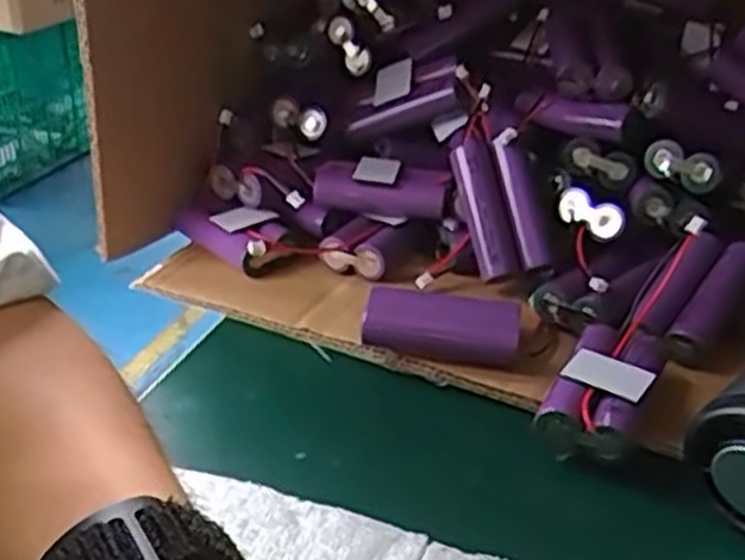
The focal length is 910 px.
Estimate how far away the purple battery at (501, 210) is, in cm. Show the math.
Opposite edges: (475, 119), (517, 278)
True span ~ 7.8 cm
Span in pixels = sqrt((517 - 475)**2 + (278 - 119)**2) = 164 px
Depth = focal length * true span / span in pixels = 910 * 7.8 / 164 = 43.3 cm
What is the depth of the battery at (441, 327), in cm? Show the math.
Opposite edges: (362, 317), (521, 335)
True span ~ 6.9 cm
Span in pixels = sqrt((521 - 362)**2 + (335 - 317)**2) = 160 px
Depth = focal length * true span / span in pixels = 910 * 6.9 / 160 = 39.2 cm
